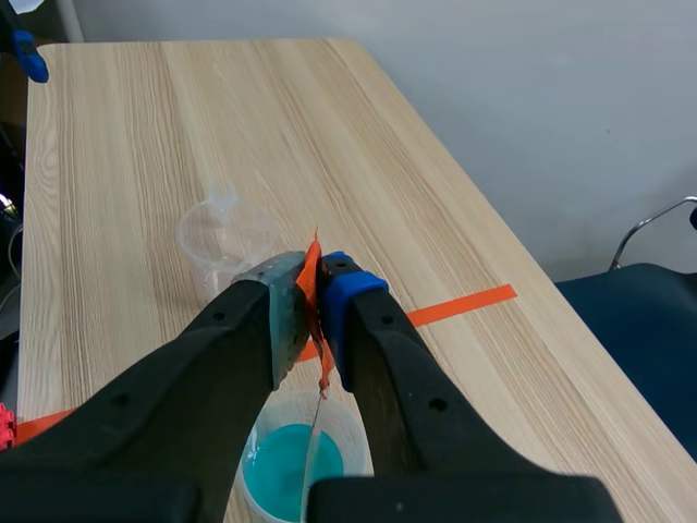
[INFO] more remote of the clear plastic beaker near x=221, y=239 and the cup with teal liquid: The clear plastic beaker
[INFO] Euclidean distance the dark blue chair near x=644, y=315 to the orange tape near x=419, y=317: 65.2 centimetres
